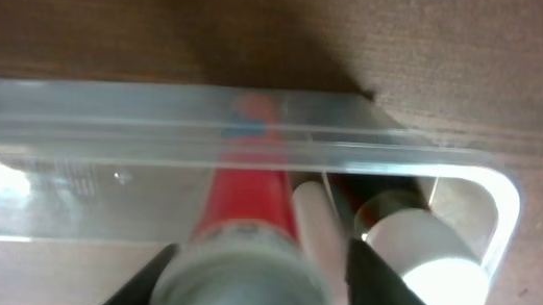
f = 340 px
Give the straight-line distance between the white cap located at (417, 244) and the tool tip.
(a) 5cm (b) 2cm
(a) 5cm
